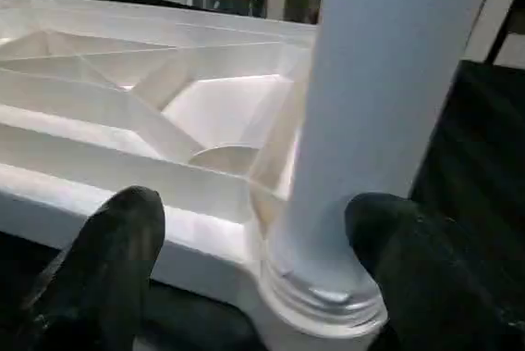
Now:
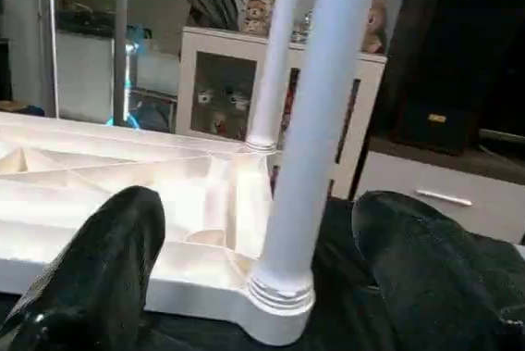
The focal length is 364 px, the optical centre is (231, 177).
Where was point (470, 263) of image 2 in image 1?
on the gripper
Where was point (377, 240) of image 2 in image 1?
on the gripper
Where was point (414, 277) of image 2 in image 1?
on the gripper
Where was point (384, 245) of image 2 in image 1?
on the gripper
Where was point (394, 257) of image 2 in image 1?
on the gripper
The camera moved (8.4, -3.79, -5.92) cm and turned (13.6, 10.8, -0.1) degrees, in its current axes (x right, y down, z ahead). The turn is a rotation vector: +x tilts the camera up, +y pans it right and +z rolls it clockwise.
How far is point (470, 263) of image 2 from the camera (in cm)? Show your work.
Match in image 1: it moves with the camera, so can't triangulate
Depth by eye: about 6.7 cm
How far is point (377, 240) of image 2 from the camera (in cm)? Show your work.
Match in image 1: it moves with the camera, so can't triangulate
Depth by eye: about 9.0 cm
